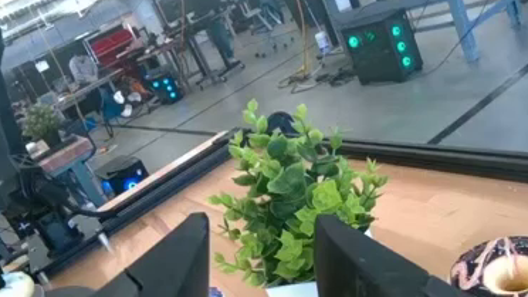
Turn the picture a quarter turn clockwise: would the potted plant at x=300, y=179 be above or below the cream donut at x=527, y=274?
Above

Would a line sliding down from the top of the photo reach the potted plant before the cream donut?
Yes

If you trim the photo inward from its left edge, which gets cut off first, the cream donut or the potted plant?
The potted plant

